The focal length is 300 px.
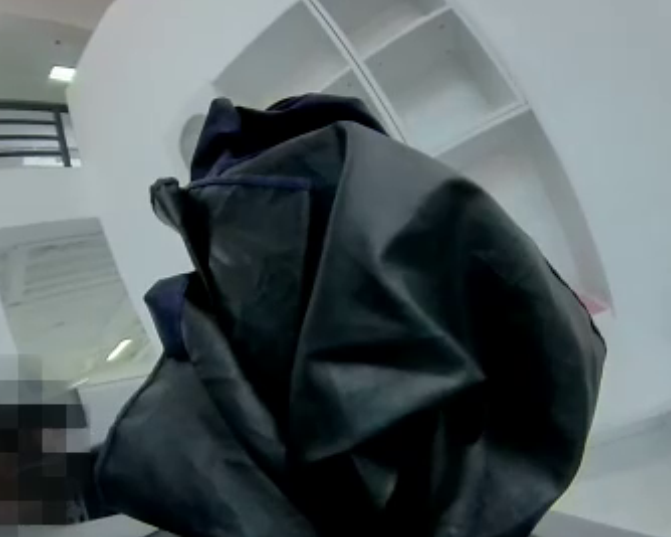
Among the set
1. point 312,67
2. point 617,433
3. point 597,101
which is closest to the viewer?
point 617,433

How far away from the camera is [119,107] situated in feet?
5.099

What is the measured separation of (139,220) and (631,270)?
6.753ft

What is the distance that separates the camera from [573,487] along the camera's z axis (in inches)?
12.72

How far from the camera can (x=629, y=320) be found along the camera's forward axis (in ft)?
1.635

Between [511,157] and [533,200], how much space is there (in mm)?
137

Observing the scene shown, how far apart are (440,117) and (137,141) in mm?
1519

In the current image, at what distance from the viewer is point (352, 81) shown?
31.69 inches

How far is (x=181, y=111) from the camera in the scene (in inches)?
39.44

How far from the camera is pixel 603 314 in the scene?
0.563 meters

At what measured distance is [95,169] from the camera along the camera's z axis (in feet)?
5.797

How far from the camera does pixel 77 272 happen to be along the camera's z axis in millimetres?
2217

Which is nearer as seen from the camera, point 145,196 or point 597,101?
point 597,101

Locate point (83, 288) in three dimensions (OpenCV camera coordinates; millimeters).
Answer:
(-2429, 80, 2502)

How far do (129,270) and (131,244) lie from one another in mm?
177

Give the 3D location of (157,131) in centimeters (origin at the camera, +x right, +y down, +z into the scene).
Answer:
(-87.8, -71.3, 141.1)

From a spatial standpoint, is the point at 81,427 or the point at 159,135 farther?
the point at 159,135

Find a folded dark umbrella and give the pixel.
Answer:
(354, 405)
